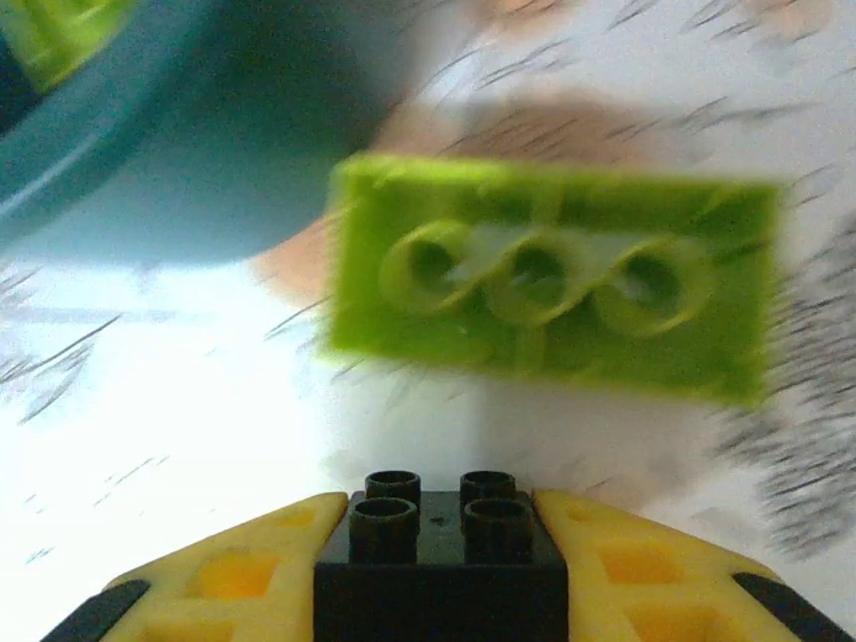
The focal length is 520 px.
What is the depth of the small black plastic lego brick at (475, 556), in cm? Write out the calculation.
Physical span ~ 3.1 cm
Edges: (320, 556), (561, 556)
Span in pixels = 561 - 320 = 241 px
Distance = focal length * physical span / span in pixels = 520 * 3.1 / 241 = 6.7 cm
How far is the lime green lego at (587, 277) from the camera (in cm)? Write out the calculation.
Physical span ~ 6.3 cm
Edges: (339, 254), (770, 295)
Span in pixels = sqrt((770 - 339)**2 + (295 - 254)**2) = 433 px
Distance = focal length * physical span / span in pixels = 520 * 6.3 / 433 = 7.6 cm
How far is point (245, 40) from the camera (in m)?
0.107
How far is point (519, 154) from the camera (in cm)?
10.0
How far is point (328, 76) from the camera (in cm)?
10.7
